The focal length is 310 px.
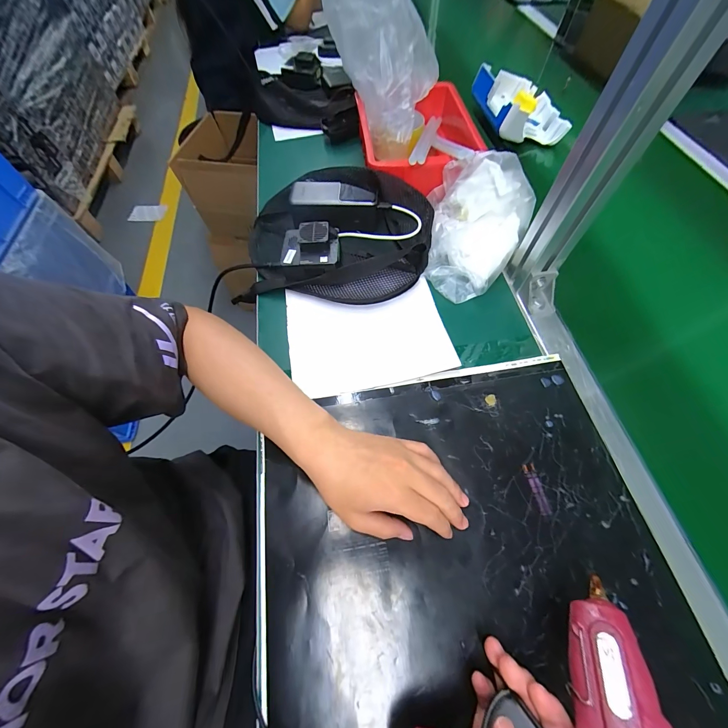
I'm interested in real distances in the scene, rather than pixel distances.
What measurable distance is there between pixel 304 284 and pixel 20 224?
89.8cm

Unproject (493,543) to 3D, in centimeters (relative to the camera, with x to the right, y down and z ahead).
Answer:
(12.1, 16.8, 29.3)

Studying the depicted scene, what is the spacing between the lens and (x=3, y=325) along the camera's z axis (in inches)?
7.58

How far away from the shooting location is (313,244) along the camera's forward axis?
16.63 inches

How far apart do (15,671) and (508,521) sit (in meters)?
0.354

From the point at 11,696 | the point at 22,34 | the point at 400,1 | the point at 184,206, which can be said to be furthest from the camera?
the point at 22,34

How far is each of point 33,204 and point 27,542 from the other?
1.047 metres

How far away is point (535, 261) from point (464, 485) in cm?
27.5

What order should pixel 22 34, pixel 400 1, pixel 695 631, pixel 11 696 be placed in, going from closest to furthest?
1. pixel 11 696
2. pixel 695 631
3. pixel 400 1
4. pixel 22 34

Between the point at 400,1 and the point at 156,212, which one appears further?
the point at 156,212

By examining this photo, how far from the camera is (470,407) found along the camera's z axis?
35.4 centimetres

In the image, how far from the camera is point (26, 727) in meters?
0.180

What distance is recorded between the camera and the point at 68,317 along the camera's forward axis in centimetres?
23.5

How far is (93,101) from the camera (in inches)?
67.59

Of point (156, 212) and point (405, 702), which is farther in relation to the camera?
point (156, 212)

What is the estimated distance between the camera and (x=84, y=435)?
23.9 centimetres

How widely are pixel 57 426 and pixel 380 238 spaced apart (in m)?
0.385

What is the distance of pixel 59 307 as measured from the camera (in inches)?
9.22

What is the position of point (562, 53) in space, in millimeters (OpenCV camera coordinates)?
(530, -830, 838)

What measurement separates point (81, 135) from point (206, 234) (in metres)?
1.368

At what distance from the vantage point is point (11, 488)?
0.178 m

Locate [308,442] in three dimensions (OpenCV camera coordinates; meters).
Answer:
(-0.049, 0.070, 0.280)

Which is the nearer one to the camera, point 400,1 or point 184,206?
point 400,1
